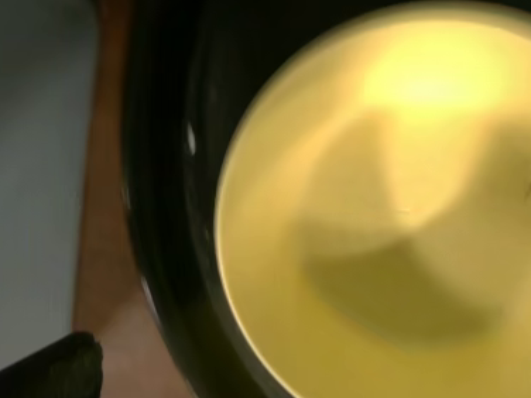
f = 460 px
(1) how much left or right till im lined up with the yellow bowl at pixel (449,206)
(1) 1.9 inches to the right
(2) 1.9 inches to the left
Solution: (1)
